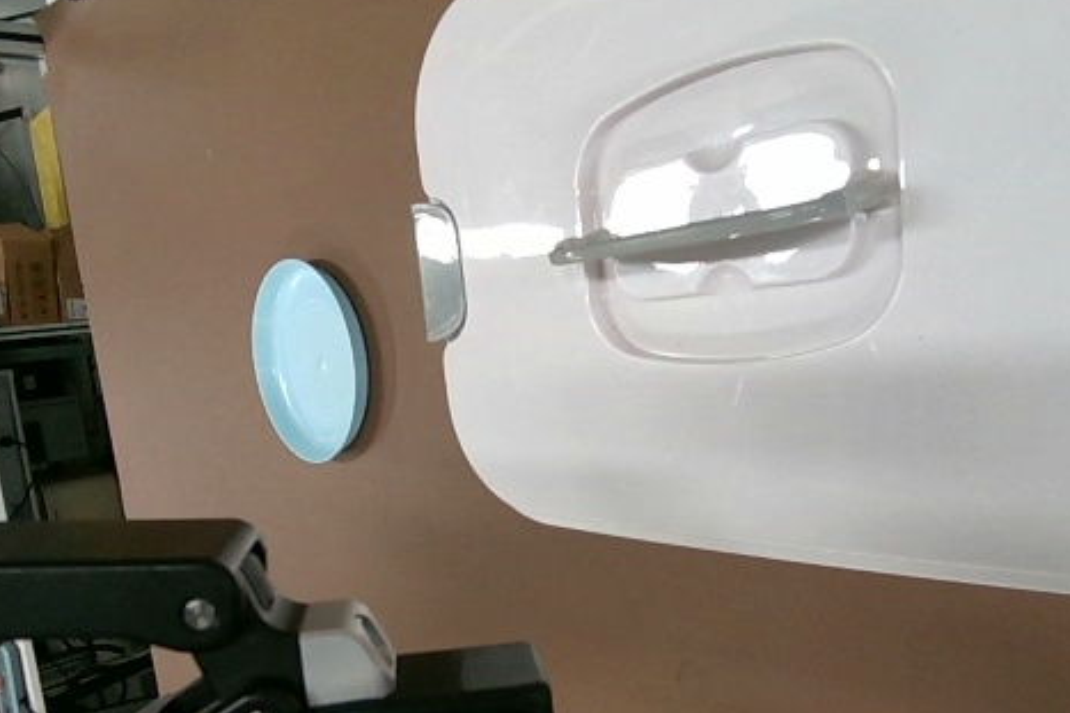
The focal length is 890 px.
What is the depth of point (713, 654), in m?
0.532
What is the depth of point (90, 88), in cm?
112.2
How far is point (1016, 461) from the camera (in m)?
0.247
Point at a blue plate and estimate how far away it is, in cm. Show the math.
Location: (310, 358)
Edges: (310, 264), (310, 461)
Apparent size = 461 - 264 = 197 px
Real size: about 18.2 cm
Distance = focal length * real size / apparent size = 890 * 18.2 / 197 = 82.2 cm
